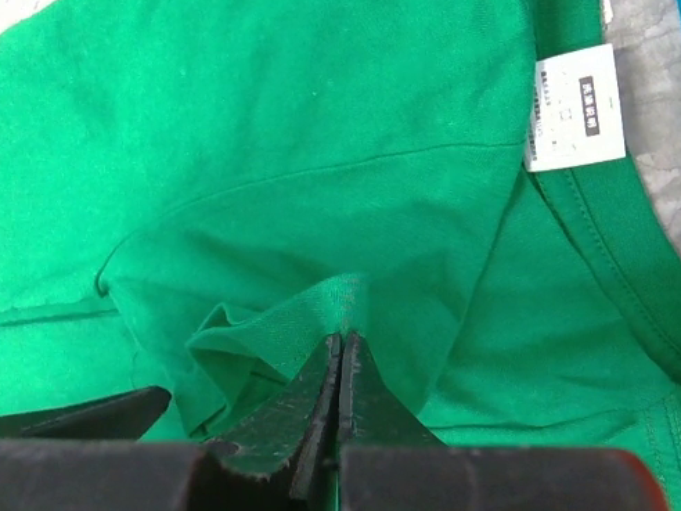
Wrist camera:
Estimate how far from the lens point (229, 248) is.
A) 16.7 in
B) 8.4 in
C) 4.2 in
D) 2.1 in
B)
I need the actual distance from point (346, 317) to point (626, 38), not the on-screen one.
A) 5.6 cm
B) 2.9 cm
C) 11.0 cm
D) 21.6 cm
C)
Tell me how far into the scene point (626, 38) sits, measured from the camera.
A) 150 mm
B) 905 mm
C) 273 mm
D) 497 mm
A)
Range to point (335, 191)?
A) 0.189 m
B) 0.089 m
A)
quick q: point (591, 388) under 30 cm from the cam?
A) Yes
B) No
A)
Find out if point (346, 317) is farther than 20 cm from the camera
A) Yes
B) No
B)
